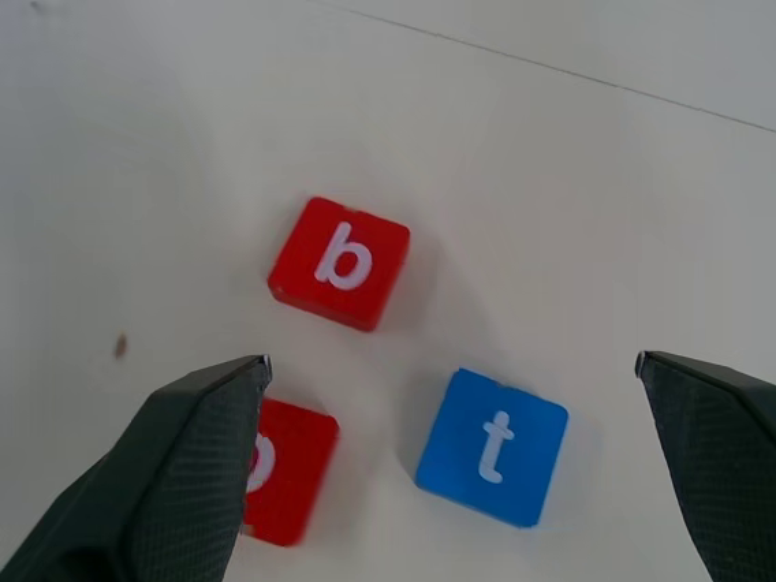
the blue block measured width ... 3.1 cm
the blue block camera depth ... 13.4 cm
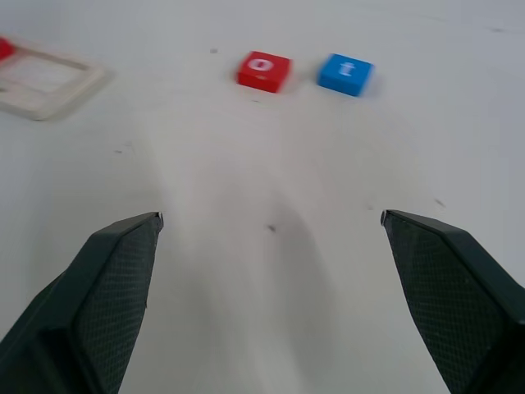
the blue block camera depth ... 21.8 cm
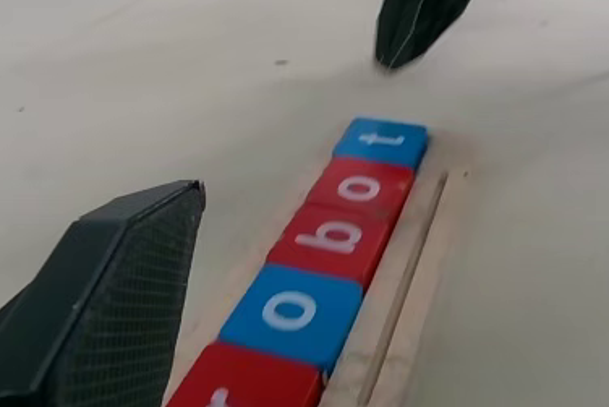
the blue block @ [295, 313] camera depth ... 18.3 cm
